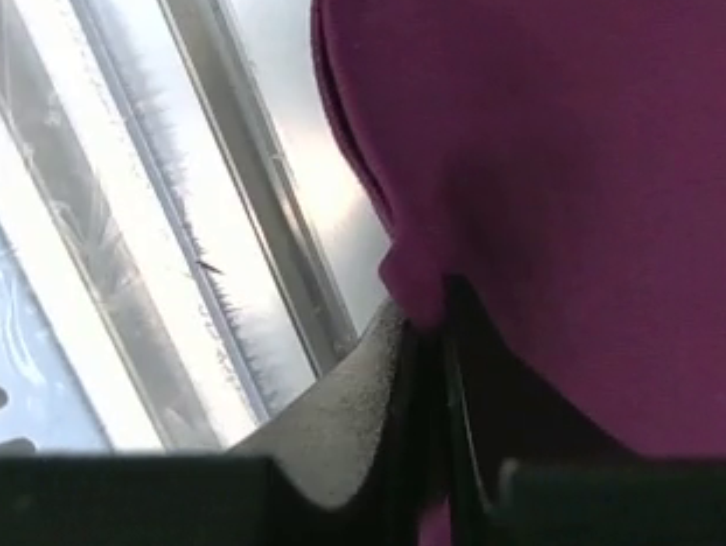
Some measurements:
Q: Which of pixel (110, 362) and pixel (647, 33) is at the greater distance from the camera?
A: pixel (110, 362)
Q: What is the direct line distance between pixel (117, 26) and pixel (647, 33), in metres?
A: 0.082
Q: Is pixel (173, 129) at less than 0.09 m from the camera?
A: nope
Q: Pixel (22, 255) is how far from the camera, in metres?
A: 0.155
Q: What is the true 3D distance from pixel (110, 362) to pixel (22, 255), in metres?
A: 0.024
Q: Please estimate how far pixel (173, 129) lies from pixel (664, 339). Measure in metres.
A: 0.090
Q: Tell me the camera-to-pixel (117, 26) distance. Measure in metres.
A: 0.140
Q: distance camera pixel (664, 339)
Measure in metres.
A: 0.155
